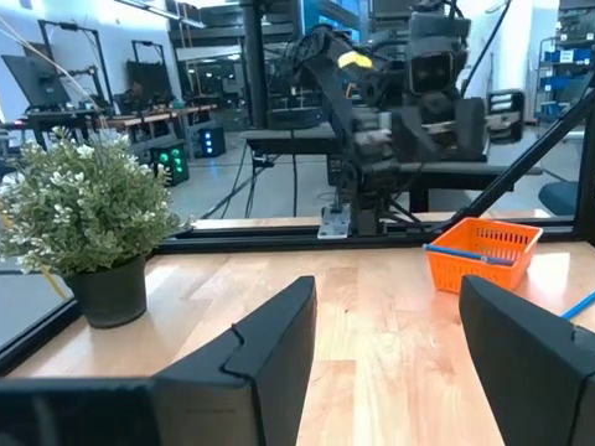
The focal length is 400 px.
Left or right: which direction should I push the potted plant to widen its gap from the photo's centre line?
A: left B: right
A

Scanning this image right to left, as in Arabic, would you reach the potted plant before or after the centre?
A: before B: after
B

